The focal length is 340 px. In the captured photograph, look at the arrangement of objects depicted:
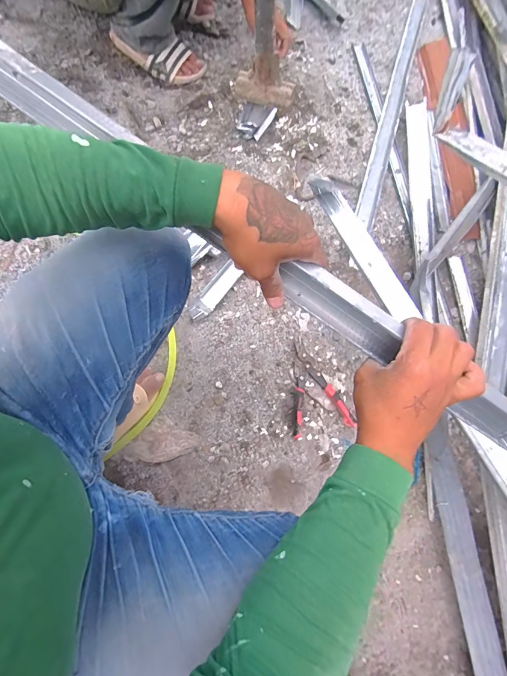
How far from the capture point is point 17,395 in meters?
0.387

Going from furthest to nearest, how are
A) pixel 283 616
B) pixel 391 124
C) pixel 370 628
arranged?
1. pixel 391 124
2. pixel 370 628
3. pixel 283 616

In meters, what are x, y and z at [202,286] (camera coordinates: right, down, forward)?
(-0.126, -0.127, 0.821)

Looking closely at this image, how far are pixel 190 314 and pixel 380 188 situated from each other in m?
0.615

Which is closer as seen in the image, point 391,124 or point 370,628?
point 370,628

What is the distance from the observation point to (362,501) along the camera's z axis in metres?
0.303

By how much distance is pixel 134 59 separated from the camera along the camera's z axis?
980 millimetres

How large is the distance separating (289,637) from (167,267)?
0.364 meters

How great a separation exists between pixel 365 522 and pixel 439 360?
0.164m

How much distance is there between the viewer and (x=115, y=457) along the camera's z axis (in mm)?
711

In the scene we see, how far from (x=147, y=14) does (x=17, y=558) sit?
1186mm

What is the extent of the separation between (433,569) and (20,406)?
0.833m

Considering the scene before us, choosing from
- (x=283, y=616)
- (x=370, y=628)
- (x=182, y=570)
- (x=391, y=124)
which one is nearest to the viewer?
(x=283, y=616)

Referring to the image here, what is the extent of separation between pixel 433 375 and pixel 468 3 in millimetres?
1378

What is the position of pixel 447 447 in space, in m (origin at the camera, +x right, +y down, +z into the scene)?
(0.393, 0.222, 0.693)

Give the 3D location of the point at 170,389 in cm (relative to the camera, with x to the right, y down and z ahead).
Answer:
(-18.7, 11.5, 75.9)

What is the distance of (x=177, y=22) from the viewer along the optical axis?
3.371 ft

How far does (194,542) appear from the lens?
15.30 inches

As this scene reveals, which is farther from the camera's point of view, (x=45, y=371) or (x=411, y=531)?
(x=411, y=531)

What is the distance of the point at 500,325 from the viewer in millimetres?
786

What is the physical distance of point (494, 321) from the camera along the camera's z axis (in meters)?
0.788

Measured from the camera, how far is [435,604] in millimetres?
709

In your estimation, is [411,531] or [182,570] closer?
[182,570]
